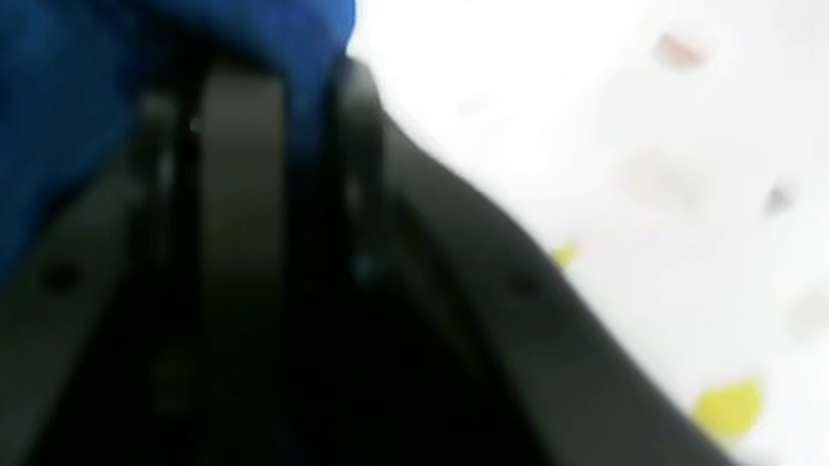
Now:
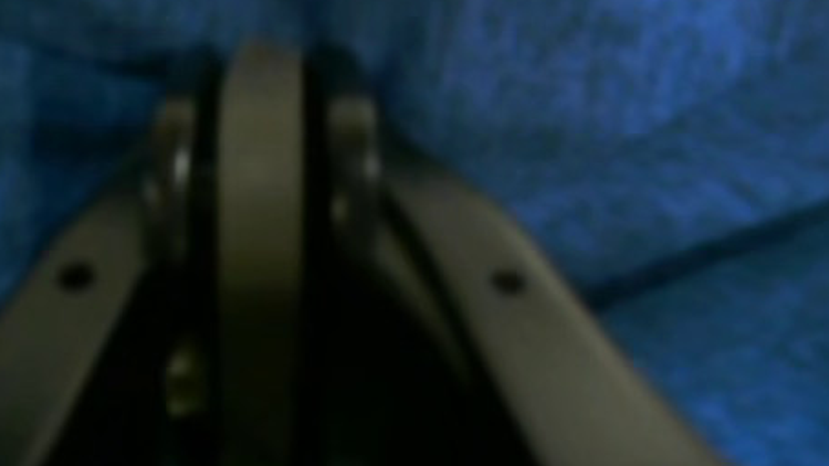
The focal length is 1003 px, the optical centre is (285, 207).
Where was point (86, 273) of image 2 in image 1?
on the gripper
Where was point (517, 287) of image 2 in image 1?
on the gripper
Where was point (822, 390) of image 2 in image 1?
out of view
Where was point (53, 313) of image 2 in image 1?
on the gripper
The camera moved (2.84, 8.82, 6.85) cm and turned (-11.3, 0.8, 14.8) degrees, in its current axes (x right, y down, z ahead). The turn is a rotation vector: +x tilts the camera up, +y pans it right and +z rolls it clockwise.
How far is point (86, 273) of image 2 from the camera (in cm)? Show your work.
Match in image 1: it moves with the camera, so can't triangulate
Depth ≈ 8.6 cm
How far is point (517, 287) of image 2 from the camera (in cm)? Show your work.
Match in image 1: it moves with the camera, so can't triangulate
Depth ≈ 8.3 cm
